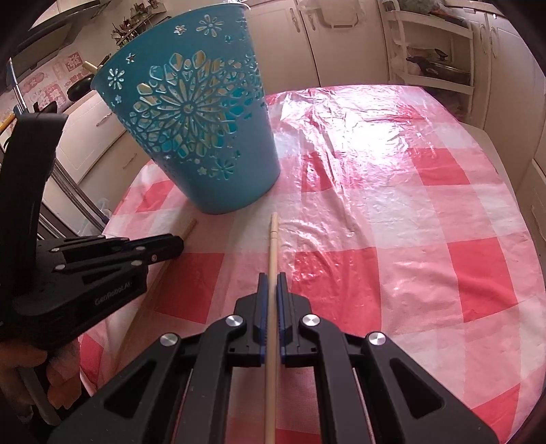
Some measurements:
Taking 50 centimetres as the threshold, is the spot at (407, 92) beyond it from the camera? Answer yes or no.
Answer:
no
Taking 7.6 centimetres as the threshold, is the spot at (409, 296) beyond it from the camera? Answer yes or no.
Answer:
yes
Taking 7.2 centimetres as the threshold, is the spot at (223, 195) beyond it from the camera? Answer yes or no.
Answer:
yes
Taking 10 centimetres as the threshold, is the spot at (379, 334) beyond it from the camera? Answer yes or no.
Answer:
no
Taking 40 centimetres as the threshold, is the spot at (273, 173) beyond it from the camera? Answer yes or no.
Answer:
no
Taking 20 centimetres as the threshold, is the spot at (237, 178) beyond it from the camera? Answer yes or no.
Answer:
no
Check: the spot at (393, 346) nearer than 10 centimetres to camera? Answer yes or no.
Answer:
yes
